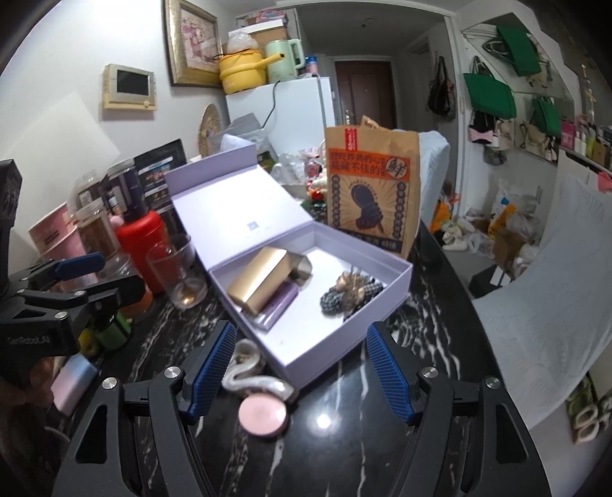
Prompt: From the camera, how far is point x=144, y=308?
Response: It's roughly 36.0 cm from the lens.

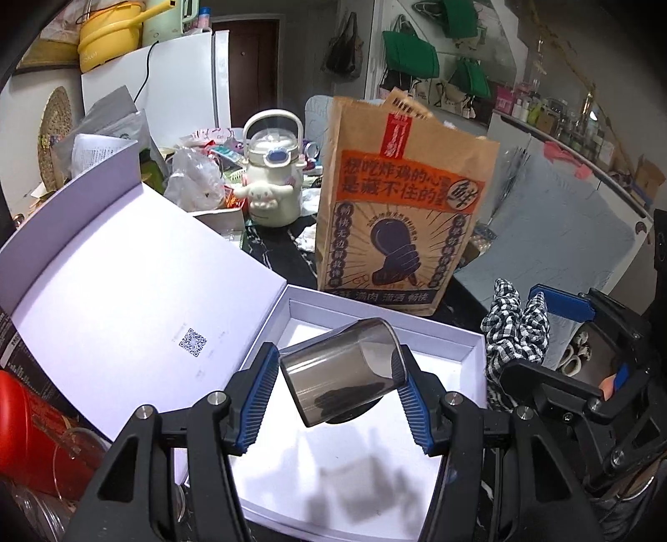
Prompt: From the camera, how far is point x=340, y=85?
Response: It's roughly 174.5 cm from the lens.

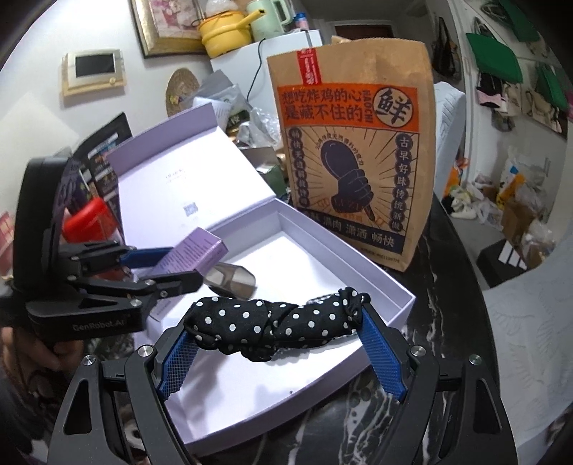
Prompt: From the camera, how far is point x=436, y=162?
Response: It's roughly 35.2 cm from the lens.

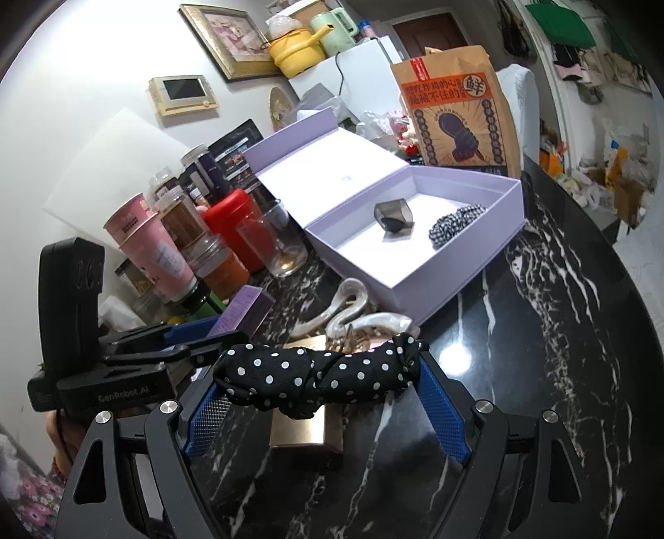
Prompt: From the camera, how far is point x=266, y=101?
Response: It's roughly 89.6 cm from the lens.

